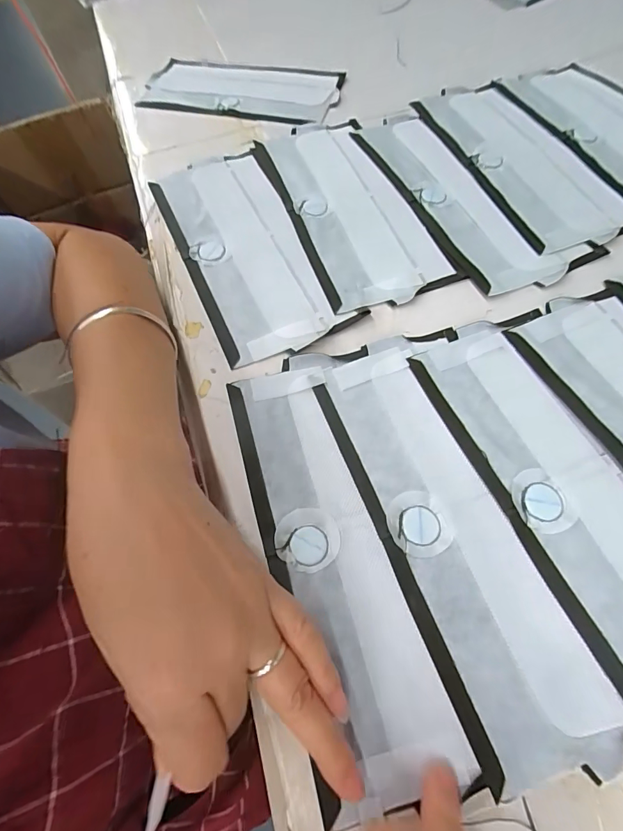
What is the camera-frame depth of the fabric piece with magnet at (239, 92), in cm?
50.4
